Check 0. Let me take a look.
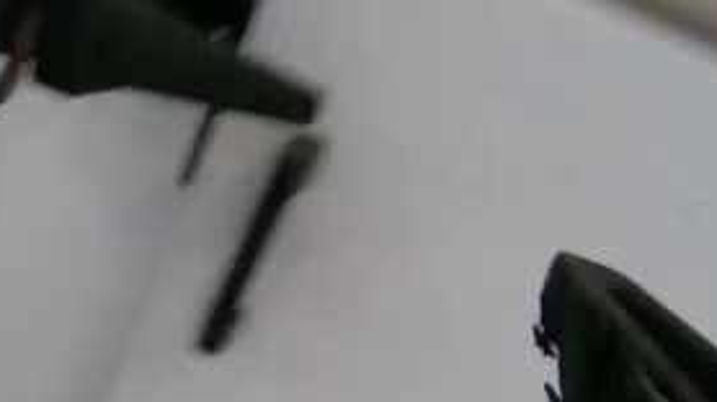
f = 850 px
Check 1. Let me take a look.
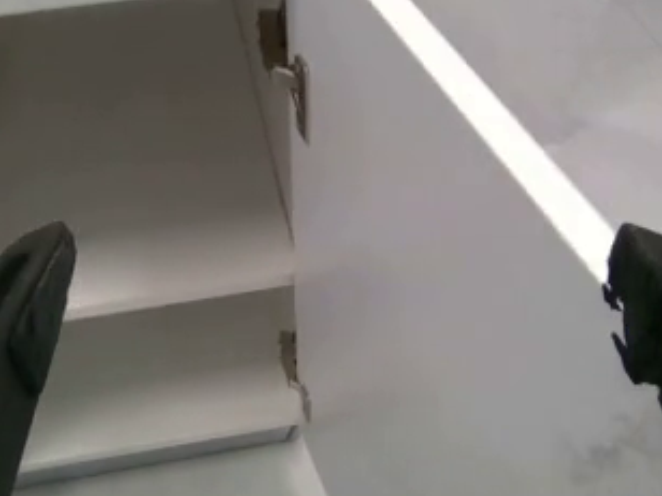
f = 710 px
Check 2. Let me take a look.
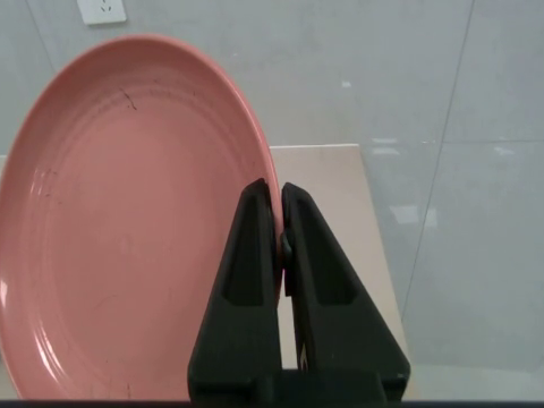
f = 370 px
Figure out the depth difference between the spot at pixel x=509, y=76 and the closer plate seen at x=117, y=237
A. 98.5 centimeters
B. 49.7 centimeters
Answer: B
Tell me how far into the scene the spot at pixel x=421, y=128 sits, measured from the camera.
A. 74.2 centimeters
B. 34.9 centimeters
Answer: A
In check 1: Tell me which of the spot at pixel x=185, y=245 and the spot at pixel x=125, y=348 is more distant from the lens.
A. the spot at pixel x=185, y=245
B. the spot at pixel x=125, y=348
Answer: B
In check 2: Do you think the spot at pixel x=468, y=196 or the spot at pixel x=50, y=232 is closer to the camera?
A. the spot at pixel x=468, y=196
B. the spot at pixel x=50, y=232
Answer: B
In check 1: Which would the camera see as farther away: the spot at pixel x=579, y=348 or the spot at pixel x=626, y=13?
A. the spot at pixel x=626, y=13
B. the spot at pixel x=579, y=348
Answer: A
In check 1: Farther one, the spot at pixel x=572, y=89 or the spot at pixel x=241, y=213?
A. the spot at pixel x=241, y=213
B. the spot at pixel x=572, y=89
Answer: B
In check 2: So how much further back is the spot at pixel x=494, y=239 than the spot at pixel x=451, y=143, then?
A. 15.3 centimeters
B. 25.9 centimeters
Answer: A
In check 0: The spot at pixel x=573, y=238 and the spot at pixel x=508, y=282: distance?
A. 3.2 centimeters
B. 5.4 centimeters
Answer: A
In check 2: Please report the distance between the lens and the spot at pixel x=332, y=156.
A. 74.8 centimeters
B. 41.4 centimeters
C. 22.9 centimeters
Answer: A
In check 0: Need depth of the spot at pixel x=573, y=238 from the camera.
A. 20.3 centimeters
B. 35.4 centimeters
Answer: B
